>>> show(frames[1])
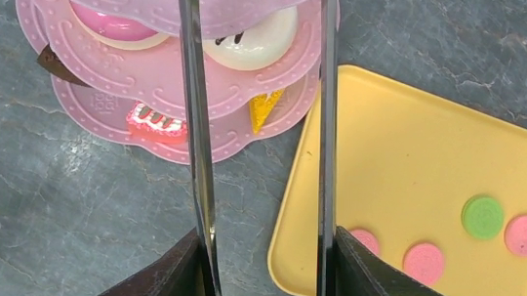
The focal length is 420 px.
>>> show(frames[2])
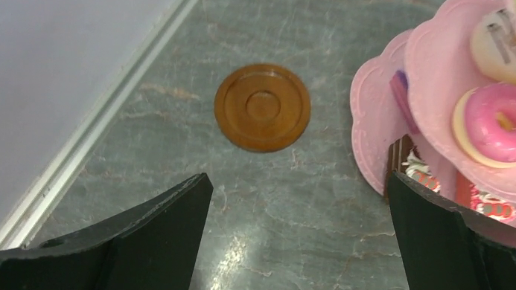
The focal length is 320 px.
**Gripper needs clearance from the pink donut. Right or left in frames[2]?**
left

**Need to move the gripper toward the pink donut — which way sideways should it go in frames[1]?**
left

